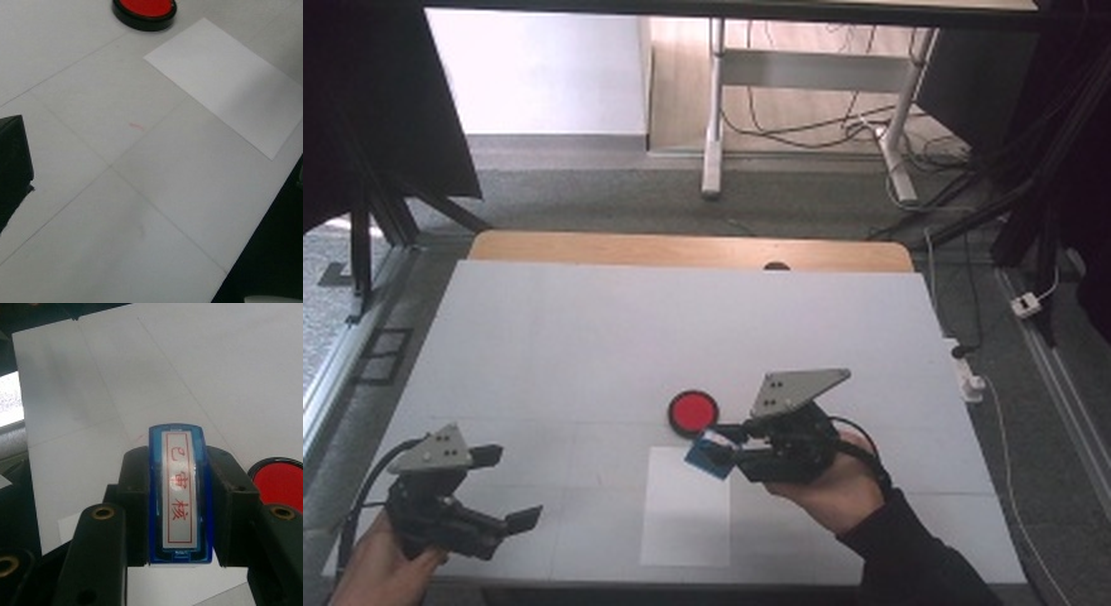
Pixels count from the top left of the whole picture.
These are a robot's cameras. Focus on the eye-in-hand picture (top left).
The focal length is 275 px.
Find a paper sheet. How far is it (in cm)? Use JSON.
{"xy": [230, 81], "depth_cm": 26.8}
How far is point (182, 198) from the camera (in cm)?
19.9
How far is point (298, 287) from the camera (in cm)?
20.3
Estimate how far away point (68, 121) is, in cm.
21.2
